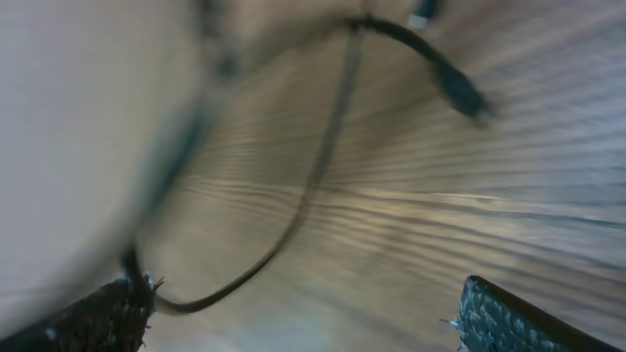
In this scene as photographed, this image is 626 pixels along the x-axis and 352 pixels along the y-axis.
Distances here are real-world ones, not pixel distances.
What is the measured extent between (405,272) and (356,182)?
6.9cm

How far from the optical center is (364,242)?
213mm

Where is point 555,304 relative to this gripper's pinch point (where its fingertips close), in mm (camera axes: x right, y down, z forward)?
(101, 19, 34)

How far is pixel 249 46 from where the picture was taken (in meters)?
0.400

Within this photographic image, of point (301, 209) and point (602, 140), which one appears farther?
point (301, 209)

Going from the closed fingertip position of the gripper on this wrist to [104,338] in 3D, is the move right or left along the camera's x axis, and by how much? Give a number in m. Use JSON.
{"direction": "left", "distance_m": 0.049}

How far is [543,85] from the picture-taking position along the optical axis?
0.141 m

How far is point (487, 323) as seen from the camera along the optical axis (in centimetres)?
8.4

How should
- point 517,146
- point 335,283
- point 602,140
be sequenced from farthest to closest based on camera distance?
point 335,283
point 517,146
point 602,140

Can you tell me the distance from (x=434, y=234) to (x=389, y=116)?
0.080 metres

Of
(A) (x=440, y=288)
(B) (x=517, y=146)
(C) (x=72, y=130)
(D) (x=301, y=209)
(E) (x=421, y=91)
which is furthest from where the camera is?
(C) (x=72, y=130)

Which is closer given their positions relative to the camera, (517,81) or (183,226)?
(517,81)

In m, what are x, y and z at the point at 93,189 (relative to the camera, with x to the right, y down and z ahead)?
(-0.409, 0.028, 0.593)

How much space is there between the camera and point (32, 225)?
550mm

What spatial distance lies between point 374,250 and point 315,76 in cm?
15.9

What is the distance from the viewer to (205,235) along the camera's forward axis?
1.450 feet

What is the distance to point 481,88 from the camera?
16.3cm

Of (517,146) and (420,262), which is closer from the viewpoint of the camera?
(517,146)

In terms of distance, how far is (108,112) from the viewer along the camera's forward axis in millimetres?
590

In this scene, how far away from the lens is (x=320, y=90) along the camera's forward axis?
27.2cm

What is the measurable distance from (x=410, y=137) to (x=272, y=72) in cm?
20.2

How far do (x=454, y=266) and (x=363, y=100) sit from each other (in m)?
0.127

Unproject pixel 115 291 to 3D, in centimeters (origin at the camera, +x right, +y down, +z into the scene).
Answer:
(-4.9, 2.9, 7.9)

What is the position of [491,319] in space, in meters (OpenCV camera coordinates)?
(0.047, 0.038, 0.082)

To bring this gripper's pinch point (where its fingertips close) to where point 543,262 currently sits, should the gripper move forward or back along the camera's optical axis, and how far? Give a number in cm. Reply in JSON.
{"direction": "forward", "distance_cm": 3.9}

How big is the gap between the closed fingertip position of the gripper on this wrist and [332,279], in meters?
0.146

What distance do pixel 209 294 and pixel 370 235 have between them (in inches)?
11.11
